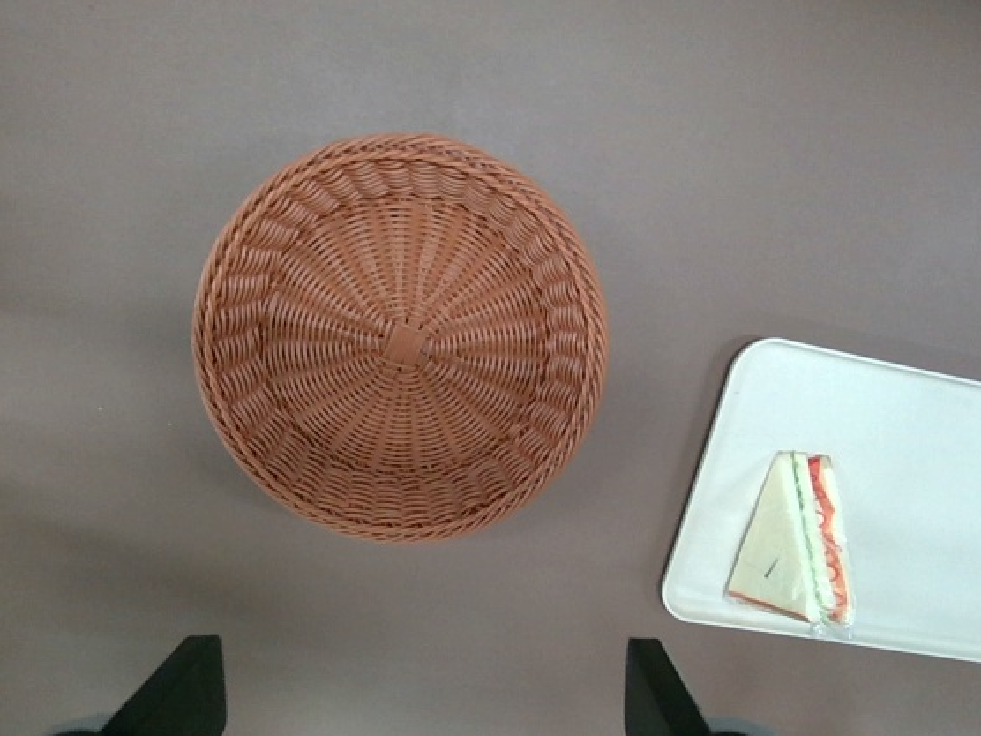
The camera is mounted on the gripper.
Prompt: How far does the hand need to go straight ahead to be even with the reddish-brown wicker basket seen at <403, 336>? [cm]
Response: Something like 37.1 cm.

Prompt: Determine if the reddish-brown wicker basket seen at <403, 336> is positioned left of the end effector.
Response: Yes

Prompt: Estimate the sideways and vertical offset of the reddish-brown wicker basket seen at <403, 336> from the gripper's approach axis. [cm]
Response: You'd move 4.5 cm to the left and 6.2 cm up.

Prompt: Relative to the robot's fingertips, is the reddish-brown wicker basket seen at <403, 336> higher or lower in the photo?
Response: The reddish-brown wicker basket seen at <403, 336> is higher in the photo.

